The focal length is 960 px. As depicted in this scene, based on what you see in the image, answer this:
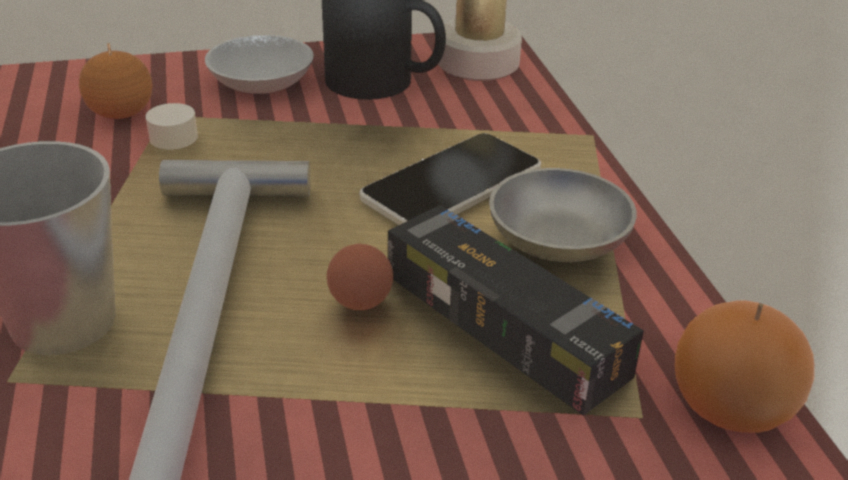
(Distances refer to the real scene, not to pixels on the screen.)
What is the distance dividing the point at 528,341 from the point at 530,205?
17.6cm

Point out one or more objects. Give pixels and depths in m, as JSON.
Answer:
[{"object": "ball", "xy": [359, 276], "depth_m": 0.595}, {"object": "cylinder", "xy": [171, 126], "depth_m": 0.774}]

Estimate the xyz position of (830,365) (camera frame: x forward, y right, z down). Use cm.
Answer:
(187.3, 79.5, 24.6)

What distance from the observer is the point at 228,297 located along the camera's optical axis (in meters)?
0.631

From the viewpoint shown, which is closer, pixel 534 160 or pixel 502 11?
pixel 534 160

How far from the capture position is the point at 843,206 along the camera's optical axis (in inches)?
92.17

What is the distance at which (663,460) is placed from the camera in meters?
0.524

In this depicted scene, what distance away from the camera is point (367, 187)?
729 mm

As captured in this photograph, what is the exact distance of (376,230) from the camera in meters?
0.697

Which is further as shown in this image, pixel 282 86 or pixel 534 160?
pixel 282 86

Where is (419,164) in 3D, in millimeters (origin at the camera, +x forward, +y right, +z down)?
(758, -4, -60)

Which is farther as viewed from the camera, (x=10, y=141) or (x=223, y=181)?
(x=10, y=141)

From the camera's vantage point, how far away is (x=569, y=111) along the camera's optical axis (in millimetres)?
855

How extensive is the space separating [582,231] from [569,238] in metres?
0.014

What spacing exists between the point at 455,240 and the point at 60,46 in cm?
272.3

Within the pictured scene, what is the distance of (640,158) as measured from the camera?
2.511 metres

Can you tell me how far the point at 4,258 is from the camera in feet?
1.729

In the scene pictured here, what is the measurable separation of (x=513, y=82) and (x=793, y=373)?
1.530 ft
